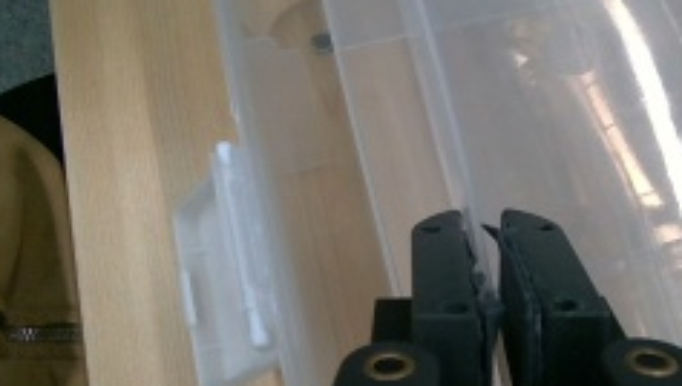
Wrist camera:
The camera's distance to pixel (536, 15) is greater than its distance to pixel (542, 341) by 0.159 metres.
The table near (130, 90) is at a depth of 0.320 metres.
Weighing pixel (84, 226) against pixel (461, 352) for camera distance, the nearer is pixel (461, 352).
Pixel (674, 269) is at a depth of 0.222 metres.
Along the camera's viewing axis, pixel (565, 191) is 0.228 metres out.
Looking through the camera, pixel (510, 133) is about 0.231 metres away.
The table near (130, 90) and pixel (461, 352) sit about 0.277 metres from each other.
